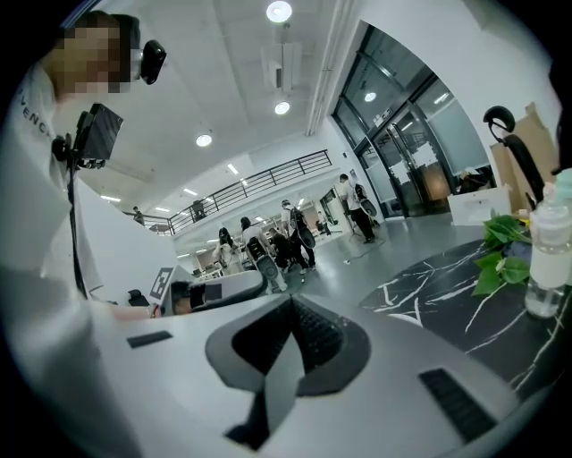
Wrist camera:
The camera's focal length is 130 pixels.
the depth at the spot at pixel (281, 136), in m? Roughly 5.024 meters
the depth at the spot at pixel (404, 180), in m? Roughly 2.883 meters
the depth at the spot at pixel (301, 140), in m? Roughly 5.029 meters
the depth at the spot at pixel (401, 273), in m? Roughly 0.380 meters
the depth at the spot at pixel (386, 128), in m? Roughly 2.590 meters
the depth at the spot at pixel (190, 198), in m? Roughly 4.901 meters
